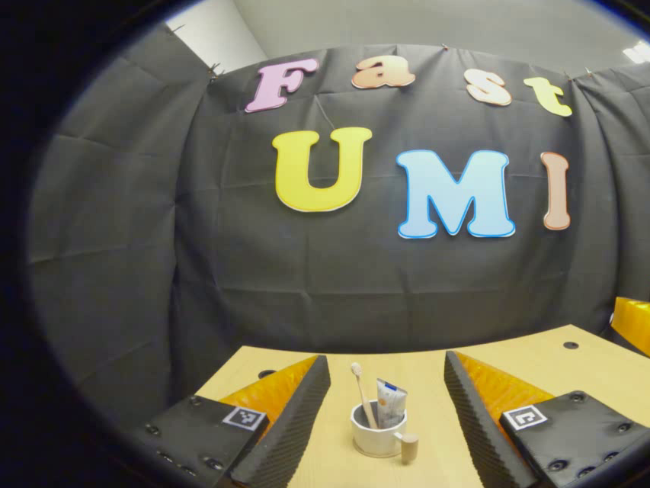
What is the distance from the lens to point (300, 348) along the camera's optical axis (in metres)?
0.84

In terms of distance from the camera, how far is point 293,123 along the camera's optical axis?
0.90m

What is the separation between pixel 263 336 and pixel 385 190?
76.7cm

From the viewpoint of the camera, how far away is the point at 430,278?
0.77 metres

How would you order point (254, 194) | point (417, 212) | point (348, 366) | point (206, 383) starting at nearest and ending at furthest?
point (206, 383) → point (348, 366) → point (417, 212) → point (254, 194)

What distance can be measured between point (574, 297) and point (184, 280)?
5.453 feet

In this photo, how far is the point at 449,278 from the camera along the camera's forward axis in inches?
29.40

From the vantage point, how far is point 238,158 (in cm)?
92.0

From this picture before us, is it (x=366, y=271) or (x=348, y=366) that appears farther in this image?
(x=366, y=271)

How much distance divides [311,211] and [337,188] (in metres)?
0.13

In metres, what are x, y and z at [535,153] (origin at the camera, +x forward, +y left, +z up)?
(0.621, -0.778, 0.425)

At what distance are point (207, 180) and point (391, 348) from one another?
3.469 feet

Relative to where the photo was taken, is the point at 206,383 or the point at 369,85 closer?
the point at 206,383

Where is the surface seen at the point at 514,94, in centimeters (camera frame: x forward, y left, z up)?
(62.8, -75.5, 78.5)

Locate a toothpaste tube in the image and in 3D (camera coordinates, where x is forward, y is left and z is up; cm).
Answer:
[390,402], at (28.0, -7.9, -26.7)

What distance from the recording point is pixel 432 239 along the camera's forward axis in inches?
30.35

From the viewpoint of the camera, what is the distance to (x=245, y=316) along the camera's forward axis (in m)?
0.88

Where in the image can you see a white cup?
[377, 438]

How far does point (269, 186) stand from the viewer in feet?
2.93

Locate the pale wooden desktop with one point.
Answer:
(587,381)
